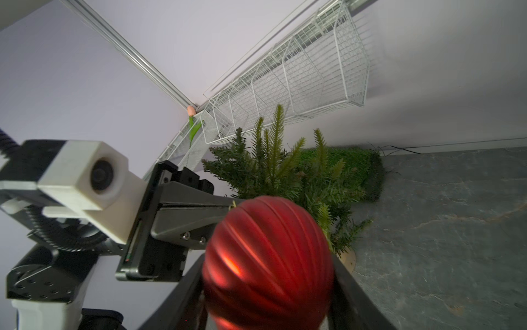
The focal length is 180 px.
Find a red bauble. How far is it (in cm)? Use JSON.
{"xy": [268, 271], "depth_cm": 6.4}
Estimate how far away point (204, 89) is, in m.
0.733
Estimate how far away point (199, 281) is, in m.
0.072
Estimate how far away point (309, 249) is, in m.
0.072
